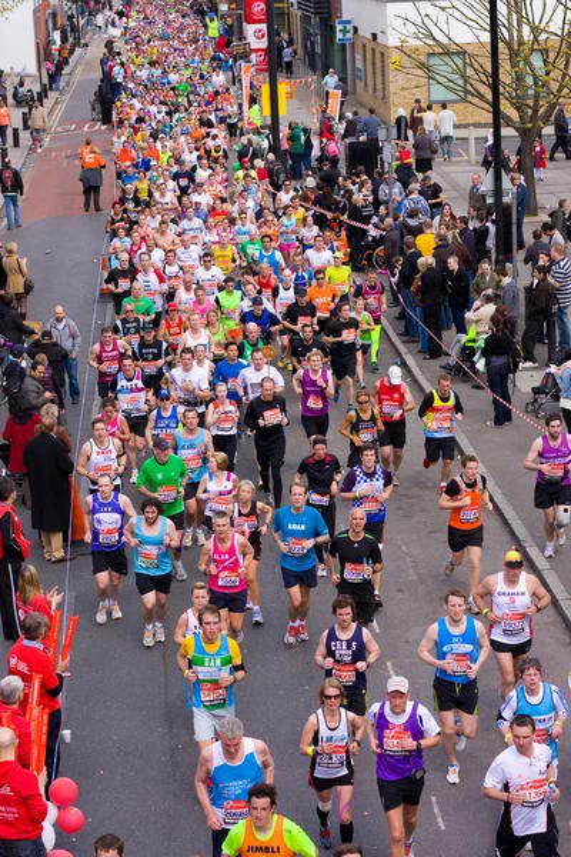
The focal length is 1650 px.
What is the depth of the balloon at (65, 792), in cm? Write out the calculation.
Edge pixels: (63, 777), (63, 807)
Physical span: about 18.6 cm
Span in the image = 807 - 777 = 30 px
Distance from the camera = focal length * physical span / span in the image = 1650 * 18.6 / 30 = 1023.0 cm
